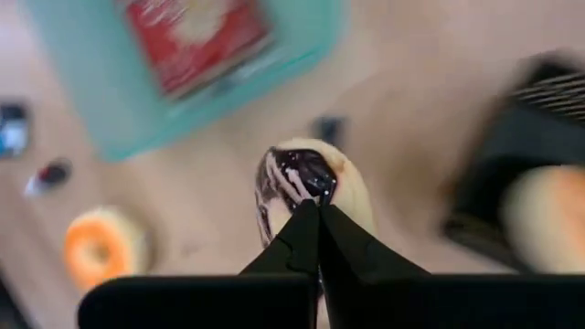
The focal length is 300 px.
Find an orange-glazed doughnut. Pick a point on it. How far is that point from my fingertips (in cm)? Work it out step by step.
Where the fingertips would meet: at (319, 213), depth ~ 10.9 cm
Orange-glazed doughnut: at (106, 243), depth ~ 26.4 cm
Ahead = object depth - fingertip depth = 26.4 - 10.9 = 15.5 cm
Right of the fingertips ~ -17.5 cm
Down from the fingertips ~ 5.4 cm
Straight-line distance = sqrt(ahead**2 + right**2 + down**2) = sqrt(15.5**2 + (-17.5)**2 + 5.4**2) = 24.0 cm
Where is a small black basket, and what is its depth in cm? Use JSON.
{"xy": [535, 136], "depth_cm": 19.7}
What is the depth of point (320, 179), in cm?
12.1
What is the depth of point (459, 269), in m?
0.224
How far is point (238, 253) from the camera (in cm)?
26.5
